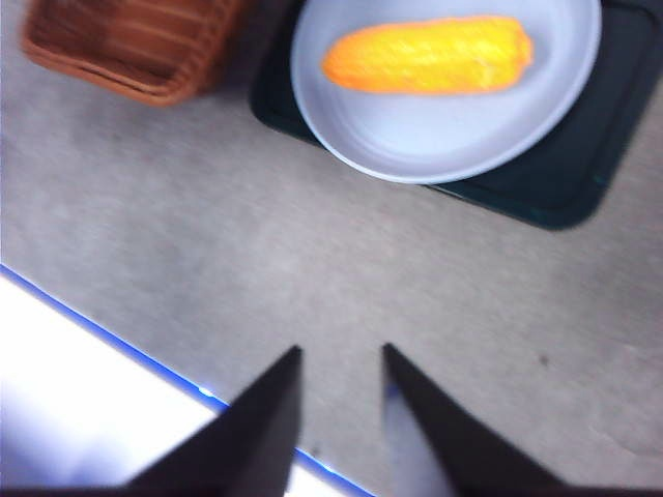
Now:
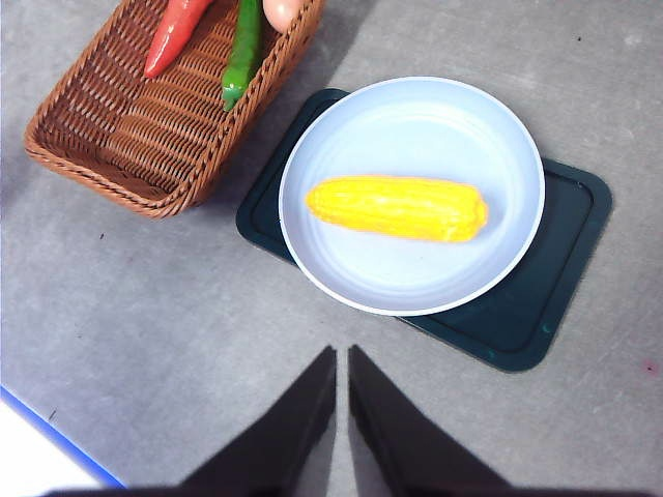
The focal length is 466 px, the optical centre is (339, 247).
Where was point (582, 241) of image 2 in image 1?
[640, 77]
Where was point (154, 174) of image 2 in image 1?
[159, 62]
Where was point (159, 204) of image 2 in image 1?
[166, 91]
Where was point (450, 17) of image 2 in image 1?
out of view
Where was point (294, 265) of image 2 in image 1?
[317, 144]
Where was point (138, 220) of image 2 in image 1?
[149, 114]
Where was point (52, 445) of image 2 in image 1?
[102, 343]
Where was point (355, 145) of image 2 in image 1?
out of view
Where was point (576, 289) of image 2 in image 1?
[632, 132]
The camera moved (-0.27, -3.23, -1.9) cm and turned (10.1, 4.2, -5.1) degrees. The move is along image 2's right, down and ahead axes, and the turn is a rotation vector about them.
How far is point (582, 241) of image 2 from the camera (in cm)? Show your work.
In image 1: (640, 77)
Lens distortion: small
Without the rotation = (640, 77) rotated by (-10.1, -4.2, 5.1) degrees = (592, 194)
Parallax in y = 194 - 241 = -47 px
Pixels from centre = 194 - 247 = -53 px
Depth = (focal length × move down - pixels from centre × move ahead) / parallax = (466 × (-3.23) - (-53) × (-1.9)) / (-47) = (-1505.18 - 100.7) / (-47) = -1605.88 / (-47) = 34.2 cm
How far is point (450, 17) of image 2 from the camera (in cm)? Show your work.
In image 1: out of view, so can't triangulate
Depth by eye ≈ 44.2 cm
